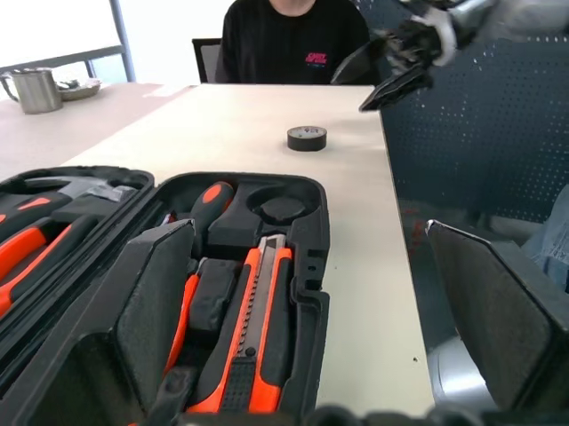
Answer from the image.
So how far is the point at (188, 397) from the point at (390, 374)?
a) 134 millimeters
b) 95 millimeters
b)
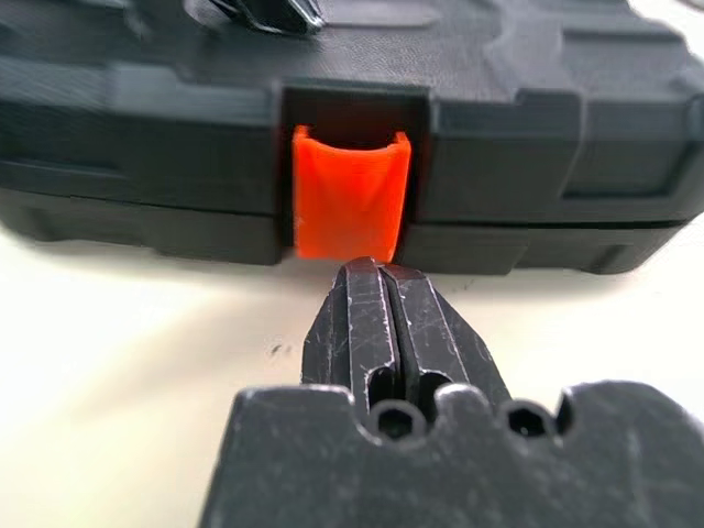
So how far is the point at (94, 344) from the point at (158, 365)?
19 millimeters
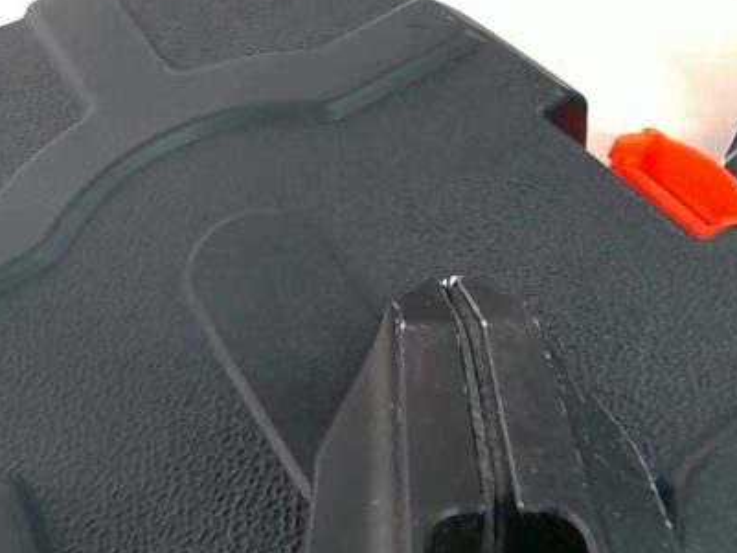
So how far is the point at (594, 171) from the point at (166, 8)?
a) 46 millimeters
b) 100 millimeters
b)
